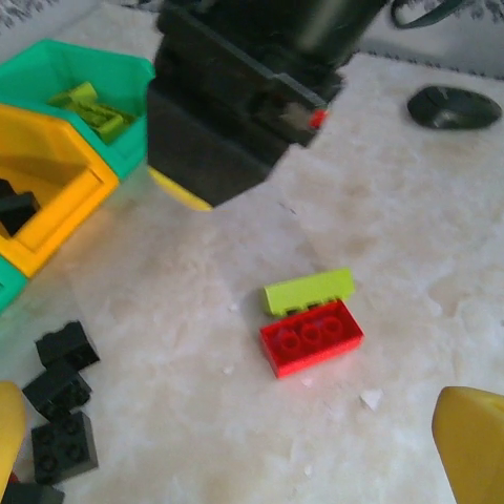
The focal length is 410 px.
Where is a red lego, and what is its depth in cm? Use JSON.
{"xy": [307, 338], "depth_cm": 28.7}
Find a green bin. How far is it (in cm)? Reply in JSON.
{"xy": [53, 67], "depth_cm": 46.7}
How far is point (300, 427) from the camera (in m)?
0.264
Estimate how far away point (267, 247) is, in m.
0.359
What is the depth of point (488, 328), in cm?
30.0
